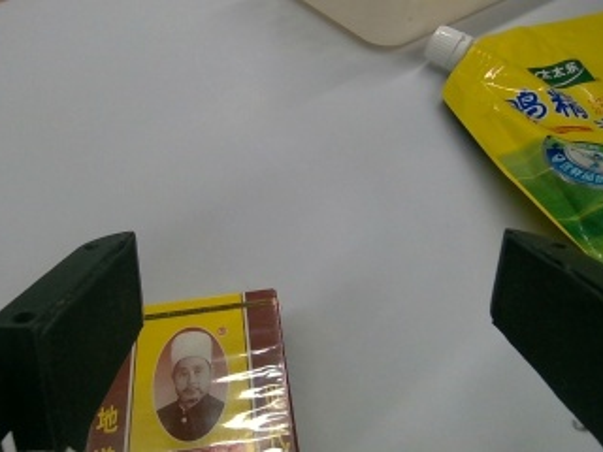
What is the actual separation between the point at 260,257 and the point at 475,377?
0.09 metres

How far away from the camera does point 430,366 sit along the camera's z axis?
0.481 feet

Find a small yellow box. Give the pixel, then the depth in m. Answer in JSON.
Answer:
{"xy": [204, 375], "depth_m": 0.120}

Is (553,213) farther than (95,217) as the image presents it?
No

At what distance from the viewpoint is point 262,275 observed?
167 millimetres

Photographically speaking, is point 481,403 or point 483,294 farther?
point 483,294

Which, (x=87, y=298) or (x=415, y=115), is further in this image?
(x=415, y=115)

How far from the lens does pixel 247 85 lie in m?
0.24

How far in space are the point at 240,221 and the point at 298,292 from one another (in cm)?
4.4

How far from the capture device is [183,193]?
19.3 centimetres

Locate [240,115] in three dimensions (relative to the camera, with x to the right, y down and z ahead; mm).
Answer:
(-35, -62, 227)

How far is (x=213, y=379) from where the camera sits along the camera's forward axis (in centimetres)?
11.9

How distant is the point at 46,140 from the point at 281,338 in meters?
0.18

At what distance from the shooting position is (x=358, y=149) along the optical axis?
8.31 inches

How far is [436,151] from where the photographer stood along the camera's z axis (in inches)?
8.31

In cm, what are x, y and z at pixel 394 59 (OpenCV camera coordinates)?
(5.8, -10.4, 25.9)

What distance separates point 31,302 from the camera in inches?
2.46

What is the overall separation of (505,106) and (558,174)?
0.171 feet
